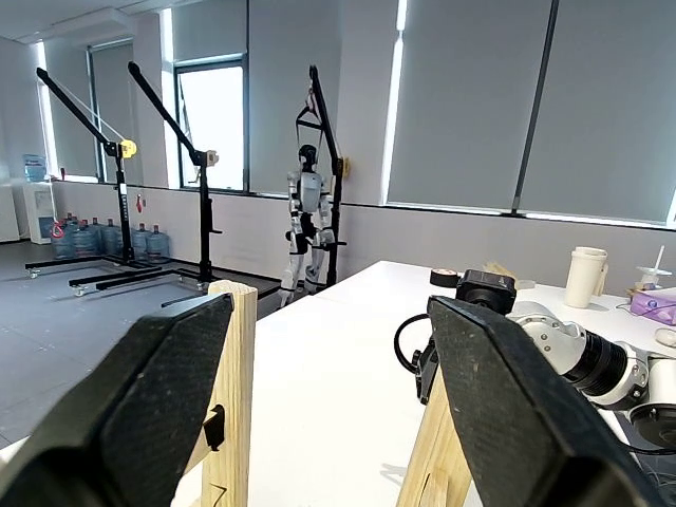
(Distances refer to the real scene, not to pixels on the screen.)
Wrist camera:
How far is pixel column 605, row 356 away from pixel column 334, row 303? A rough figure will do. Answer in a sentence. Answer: I get 63 centimetres.
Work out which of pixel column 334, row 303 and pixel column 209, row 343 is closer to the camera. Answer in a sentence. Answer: The closer one is pixel column 209, row 343.
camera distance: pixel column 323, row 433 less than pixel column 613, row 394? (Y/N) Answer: N.
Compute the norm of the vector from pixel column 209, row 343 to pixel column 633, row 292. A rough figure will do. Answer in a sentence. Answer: That's roughly 134 centimetres.
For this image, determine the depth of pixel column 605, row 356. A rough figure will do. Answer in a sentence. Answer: That's 31 centimetres.
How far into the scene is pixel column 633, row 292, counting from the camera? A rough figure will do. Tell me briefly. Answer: Roughly 101 centimetres from the viewpoint.
